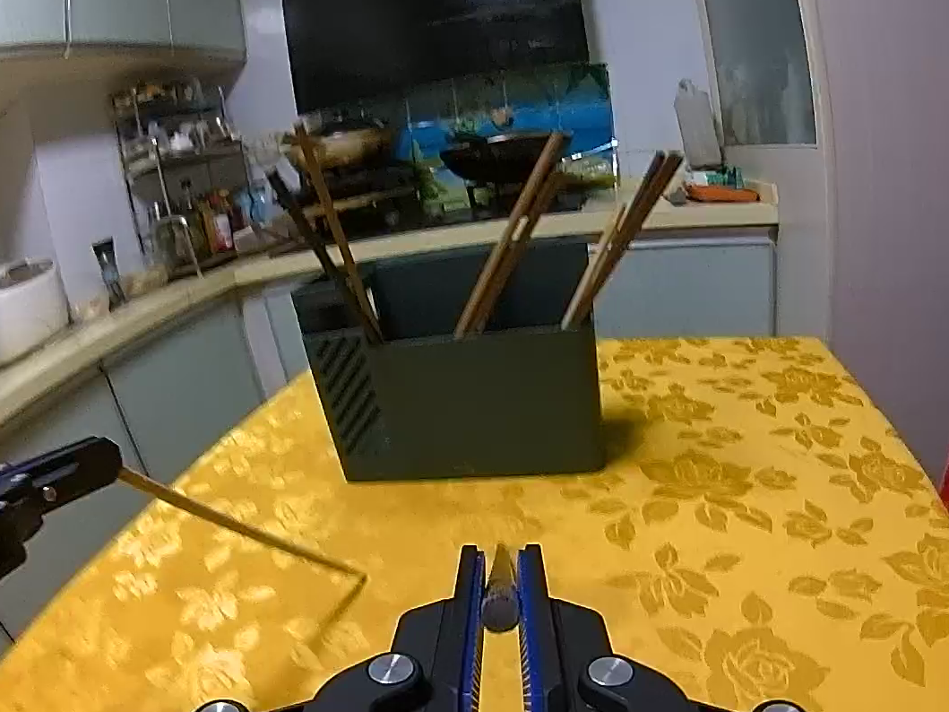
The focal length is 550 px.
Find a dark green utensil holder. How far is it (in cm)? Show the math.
Pixel: (503, 402)
Endpoints: (438, 252), (457, 477)
Span in pixels = sqrt((457 - 438)^2 + (477 - 252)^2) = 226 px
Real span: about 16.7 cm
Depth = focal length * real span / span in pixels = 550 * 16.7 / 226 = 40.6 cm
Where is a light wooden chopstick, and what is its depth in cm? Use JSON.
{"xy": [547, 159], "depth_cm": 34.6}
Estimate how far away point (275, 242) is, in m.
1.41
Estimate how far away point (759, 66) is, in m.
0.84
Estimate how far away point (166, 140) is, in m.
1.15
